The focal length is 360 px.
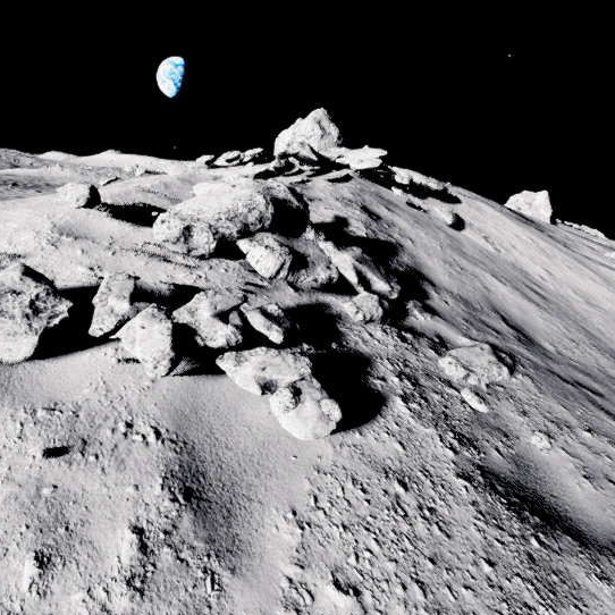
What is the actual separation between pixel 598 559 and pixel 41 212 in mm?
6710

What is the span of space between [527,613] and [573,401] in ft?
10.0

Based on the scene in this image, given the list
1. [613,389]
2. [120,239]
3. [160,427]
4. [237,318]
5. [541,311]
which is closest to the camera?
[160,427]

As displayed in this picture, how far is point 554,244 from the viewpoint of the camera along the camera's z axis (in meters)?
14.3

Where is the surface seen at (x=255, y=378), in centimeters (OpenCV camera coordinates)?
(-38, 52, 262)

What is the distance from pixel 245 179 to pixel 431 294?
135 inches

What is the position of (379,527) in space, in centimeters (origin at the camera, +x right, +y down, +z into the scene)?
(45, 138, 224)

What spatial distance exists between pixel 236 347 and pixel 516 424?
2796mm

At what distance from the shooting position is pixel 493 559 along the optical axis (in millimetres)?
2278

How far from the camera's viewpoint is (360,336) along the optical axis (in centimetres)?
408

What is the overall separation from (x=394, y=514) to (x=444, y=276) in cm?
525

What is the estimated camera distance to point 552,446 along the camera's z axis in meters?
3.40

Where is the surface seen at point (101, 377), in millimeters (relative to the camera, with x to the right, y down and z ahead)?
(-1532, 521, 2637)

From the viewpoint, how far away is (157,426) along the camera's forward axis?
94.5 inches

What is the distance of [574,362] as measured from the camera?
5943 millimetres

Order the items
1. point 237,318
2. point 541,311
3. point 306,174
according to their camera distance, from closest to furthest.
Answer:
point 237,318 → point 541,311 → point 306,174

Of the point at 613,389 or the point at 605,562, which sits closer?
the point at 605,562

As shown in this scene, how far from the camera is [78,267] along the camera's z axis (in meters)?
3.73

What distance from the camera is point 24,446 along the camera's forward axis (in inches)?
82.6

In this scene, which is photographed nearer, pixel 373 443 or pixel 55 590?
pixel 55 590

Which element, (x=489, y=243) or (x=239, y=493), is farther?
(x=489, y=243)

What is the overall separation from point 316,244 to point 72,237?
113 inches

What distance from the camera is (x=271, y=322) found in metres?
3.24
